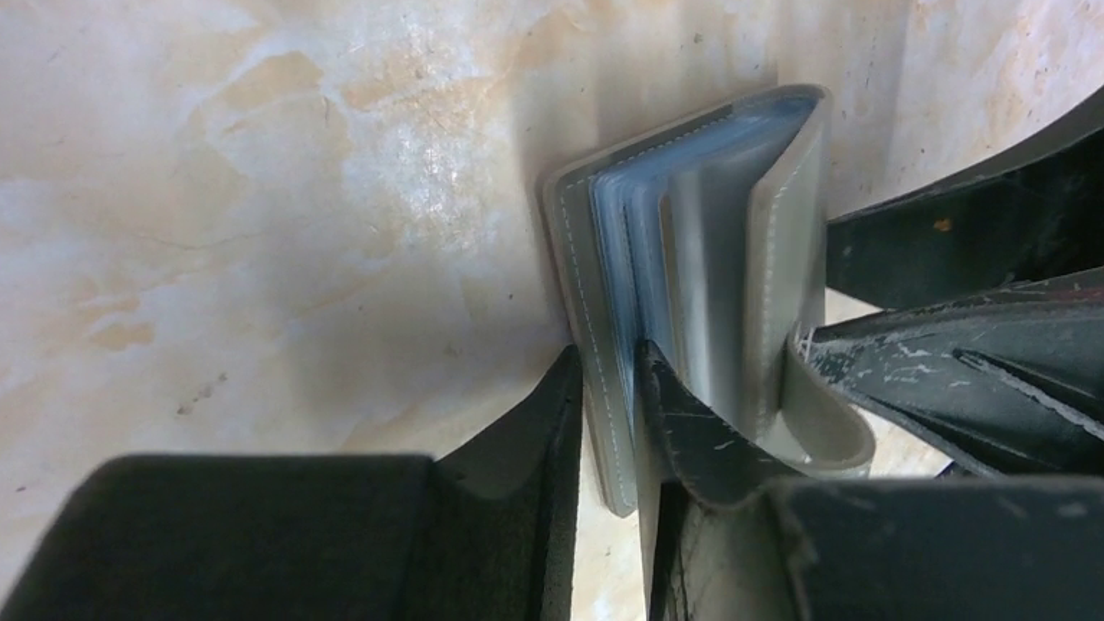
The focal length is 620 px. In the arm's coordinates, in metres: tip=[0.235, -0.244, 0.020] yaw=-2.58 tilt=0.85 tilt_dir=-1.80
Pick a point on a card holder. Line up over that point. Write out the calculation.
Card holder: at (682, 213)
Going straight down, the gripper lands at: (607, 354)
Error right in the picture ~ 0.010 m
Error up in the picture ~ 0.035 m
Picture right, in the arm's axes = (cos(yaw), sin(yaw)) = (cos(-2.58), sin(-2.58)) = (-0.846, -0.533)
Picture up, in the arm's axes = (-sin(yaw), cos(yaw)) = (0.533, -0.846)
Move = error right * picture right + error up * picture up = 0.010 * (-0.846, -0.533) + 0.035 * (0.533, -0.846) = (0.010, -0.035) m
New position = tip + move = (0.235, -0.244) + (0.010, -0.035) = (0.245, -0.279) m
Distance to move = sqrt(0.010**2 + (-0.035)**2) = 0.036 m
Lined up to begin with (within 0.02 m)? 0.036 >= 0.02, so no
